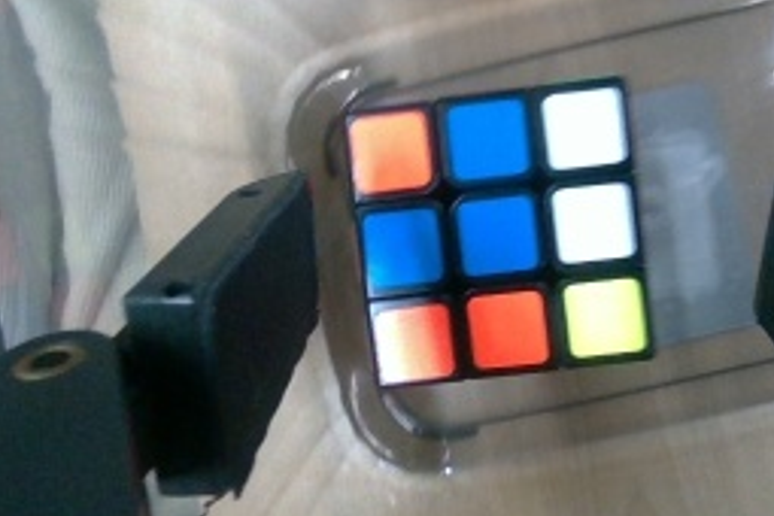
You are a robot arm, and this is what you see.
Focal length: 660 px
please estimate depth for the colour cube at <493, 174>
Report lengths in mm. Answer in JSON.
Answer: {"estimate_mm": 131}
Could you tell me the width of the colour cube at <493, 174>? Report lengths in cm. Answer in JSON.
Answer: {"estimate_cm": 5.5}
